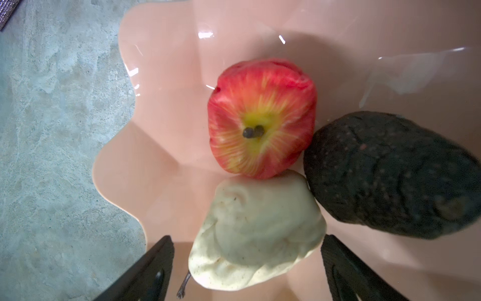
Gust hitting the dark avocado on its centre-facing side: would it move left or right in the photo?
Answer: Right.
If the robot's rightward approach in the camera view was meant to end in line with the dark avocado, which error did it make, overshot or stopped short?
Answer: Stopped short.
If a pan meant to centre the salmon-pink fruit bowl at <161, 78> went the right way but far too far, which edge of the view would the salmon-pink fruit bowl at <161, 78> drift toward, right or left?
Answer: Right.
